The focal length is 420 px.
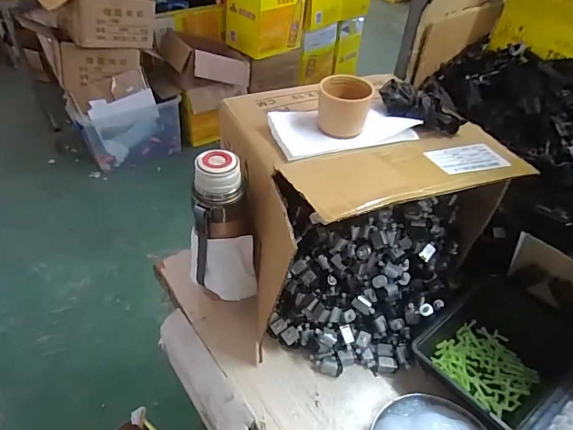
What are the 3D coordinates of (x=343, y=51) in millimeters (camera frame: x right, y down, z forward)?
(334, -966, 2585)

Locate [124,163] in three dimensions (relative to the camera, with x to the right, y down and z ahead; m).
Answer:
(-0.757, -0.236, 1.935)

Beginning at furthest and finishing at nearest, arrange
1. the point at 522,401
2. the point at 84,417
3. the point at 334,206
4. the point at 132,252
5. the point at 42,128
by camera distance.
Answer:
the point at 42,128
the point at 132,252
the point at 84,417
the point at 522,401
the point at 334,206

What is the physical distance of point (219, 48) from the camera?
80.22 inches

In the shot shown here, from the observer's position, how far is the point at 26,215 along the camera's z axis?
1711mm

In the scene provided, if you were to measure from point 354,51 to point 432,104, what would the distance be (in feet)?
7.33

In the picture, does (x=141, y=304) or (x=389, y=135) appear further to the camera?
(x=141, y=304)

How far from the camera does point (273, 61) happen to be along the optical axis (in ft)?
7.07

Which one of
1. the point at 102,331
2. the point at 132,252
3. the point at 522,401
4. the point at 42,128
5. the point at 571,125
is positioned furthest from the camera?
the point at 42,128

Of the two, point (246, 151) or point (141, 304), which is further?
point (141, 304)

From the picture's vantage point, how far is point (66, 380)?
119.9 cm

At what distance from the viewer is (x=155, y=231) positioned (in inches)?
70.07

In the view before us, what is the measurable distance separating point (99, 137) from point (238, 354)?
1573 millimetres

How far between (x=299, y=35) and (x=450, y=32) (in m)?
1.62

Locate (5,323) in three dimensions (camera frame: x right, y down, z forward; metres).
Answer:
(-0.925, 0.358, 1.308)

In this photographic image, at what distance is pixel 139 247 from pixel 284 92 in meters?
1.23

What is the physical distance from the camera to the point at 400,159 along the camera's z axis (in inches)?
19.32

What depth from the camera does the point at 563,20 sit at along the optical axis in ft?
2.21

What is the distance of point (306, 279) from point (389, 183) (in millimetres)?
184

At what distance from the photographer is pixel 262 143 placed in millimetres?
511

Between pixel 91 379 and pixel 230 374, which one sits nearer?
pixel 230 374

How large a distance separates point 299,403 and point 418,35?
56.7cm

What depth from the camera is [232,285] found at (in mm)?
533
